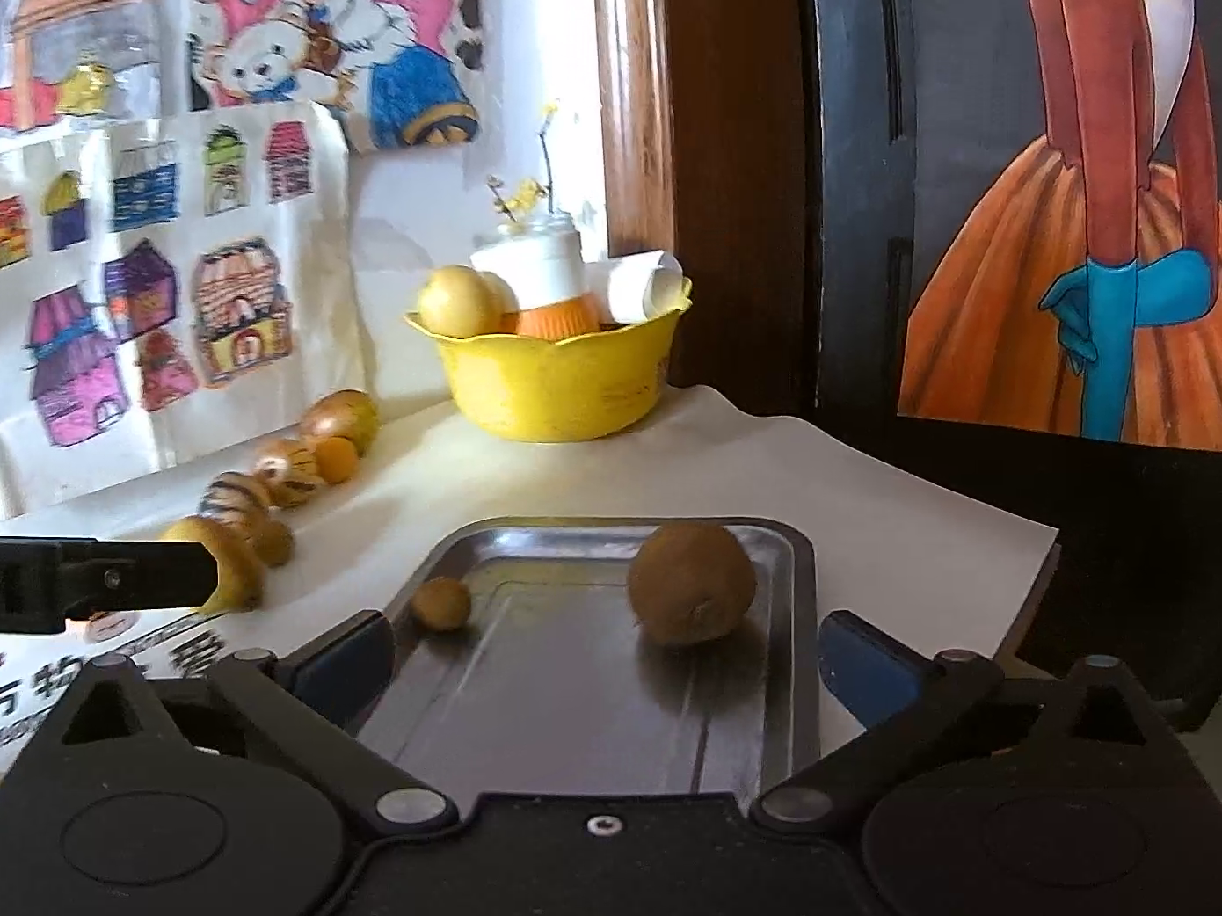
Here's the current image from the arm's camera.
1. Does the kiwi at pixel (693, 580) fit in 2 cm of space side to side? Write 1 for yes and 0 for no.
0
2. Distance, the tray at pixel (551, 695) to the kiwi at pixel (693, 580), in cm?
7.7 cm
3. Would you say the kiwi at pixel (693, 580) or the small orange at pixel (336, 457) is farther from the camera?
the small orange
4. depth of the pale fruit at pixel (454, 302)
Answer in cm.
41.5 cm
